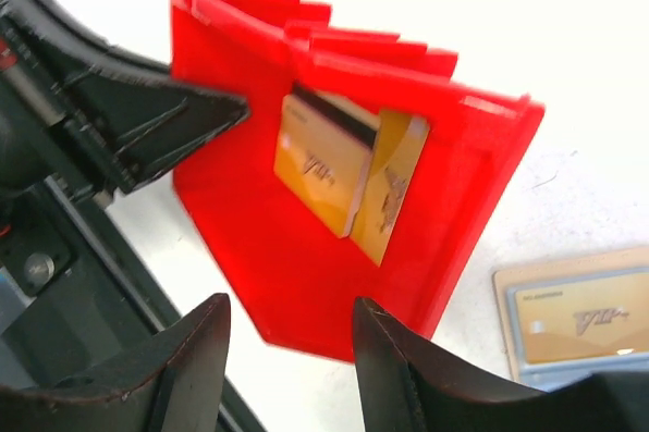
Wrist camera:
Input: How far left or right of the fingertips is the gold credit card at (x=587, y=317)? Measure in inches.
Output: Right: 8.1in
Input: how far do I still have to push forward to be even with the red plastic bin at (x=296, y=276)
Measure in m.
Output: ~0.046m
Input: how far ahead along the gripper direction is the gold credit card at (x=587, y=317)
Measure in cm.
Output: ~7.4cm
